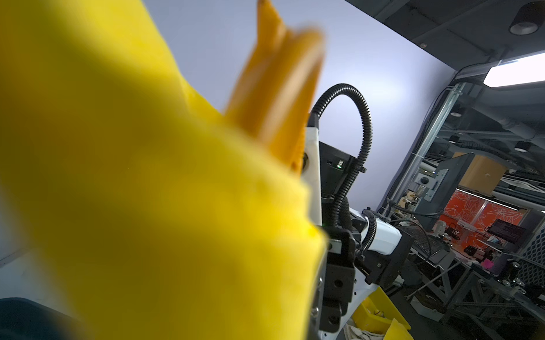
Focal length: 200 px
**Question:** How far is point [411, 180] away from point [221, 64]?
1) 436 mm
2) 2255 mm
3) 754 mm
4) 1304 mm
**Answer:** 3

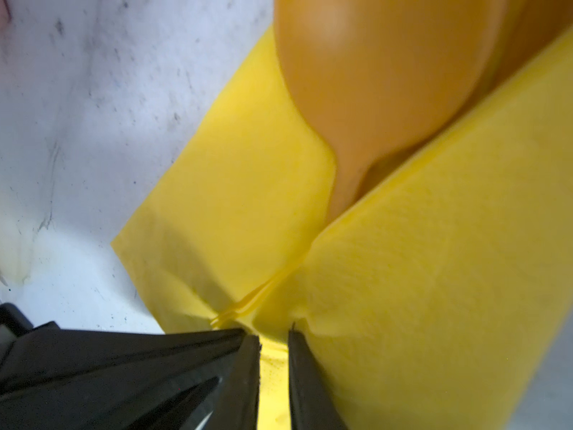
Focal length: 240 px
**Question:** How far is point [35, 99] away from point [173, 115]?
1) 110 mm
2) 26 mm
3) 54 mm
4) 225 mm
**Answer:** 1

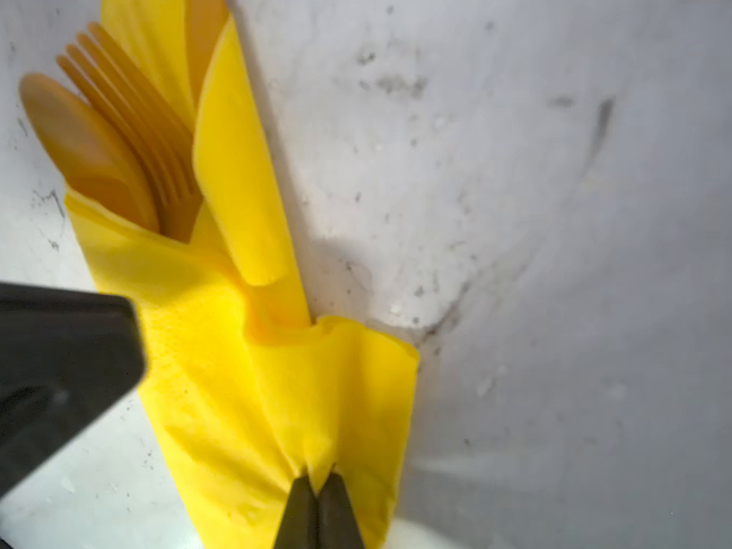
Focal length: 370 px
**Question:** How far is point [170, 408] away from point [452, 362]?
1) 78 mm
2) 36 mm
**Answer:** 1

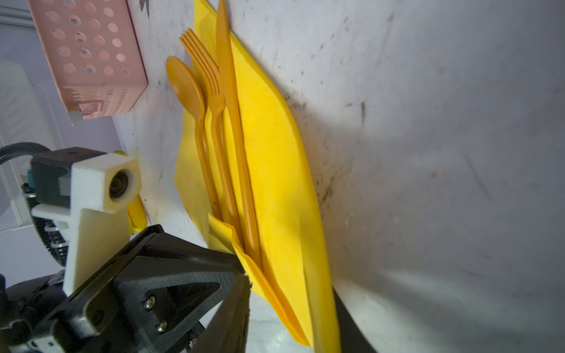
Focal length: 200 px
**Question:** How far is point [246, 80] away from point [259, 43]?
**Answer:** 19 mm

